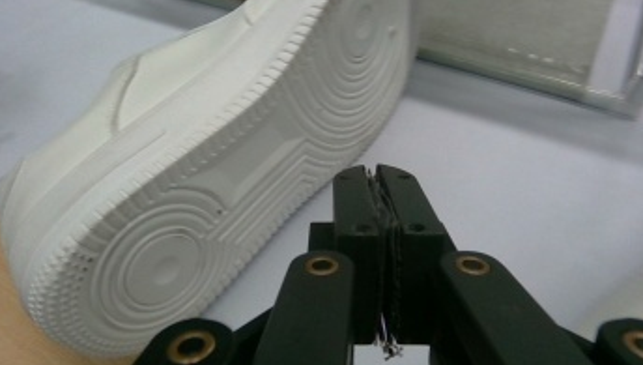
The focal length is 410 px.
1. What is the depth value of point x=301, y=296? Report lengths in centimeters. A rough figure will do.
Approximately 6cm
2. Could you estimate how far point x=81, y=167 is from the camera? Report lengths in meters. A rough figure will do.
Approximately 0.16m
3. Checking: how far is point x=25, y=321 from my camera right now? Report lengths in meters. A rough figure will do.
Approximately 0.23m
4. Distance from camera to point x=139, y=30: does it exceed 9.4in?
Yep
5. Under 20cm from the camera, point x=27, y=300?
Yep
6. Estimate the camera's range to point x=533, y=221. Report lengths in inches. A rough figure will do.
Approximately 9in
